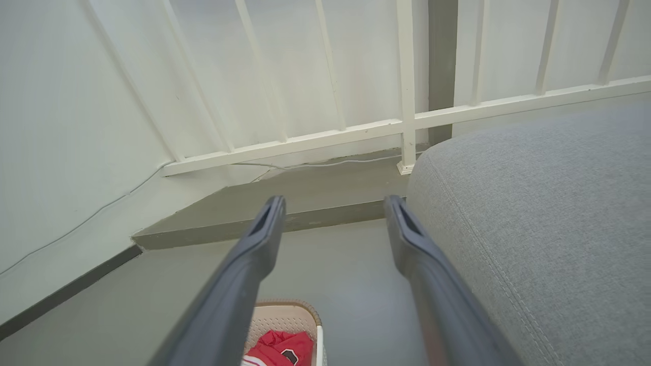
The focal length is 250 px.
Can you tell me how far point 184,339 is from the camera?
53mm

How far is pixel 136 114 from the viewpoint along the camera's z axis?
0.783 metres

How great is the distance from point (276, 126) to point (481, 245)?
0.664 m

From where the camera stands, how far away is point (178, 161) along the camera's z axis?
34.35 inches

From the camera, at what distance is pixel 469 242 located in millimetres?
286

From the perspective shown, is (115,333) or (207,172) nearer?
(115,333)

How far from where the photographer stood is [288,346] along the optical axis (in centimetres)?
46.8

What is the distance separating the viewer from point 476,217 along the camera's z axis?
0.297m

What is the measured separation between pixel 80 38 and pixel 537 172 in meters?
1.070

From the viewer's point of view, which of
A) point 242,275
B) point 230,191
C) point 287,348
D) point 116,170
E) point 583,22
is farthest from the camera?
point 230,191

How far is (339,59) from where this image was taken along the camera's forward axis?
82.7cm

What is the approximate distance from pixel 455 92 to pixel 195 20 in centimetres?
92.2

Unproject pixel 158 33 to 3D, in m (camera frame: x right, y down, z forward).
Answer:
(-0.519, -0.467, 0.758)

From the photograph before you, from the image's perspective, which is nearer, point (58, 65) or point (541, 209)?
point (541, 209)

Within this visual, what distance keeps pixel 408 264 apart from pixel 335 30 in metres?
0.868

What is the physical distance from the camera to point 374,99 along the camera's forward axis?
89.7 cm

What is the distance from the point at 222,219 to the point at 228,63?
1.801ft

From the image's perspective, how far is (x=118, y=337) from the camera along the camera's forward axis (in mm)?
632

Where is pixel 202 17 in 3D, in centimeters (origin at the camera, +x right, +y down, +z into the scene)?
(-39.8, -53.8, 79.2)

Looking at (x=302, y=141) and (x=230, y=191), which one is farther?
(x=230, y=191)

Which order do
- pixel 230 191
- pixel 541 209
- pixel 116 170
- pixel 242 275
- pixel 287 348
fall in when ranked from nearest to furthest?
1. pixel 242 275
2. pixel 541 209
3. pixel 287 348
4. pixel 116 170
5. pixel 230 191

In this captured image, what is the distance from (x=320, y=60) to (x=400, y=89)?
1.021ft

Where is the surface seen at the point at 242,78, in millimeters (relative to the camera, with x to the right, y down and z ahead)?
(-299, -379, 901)
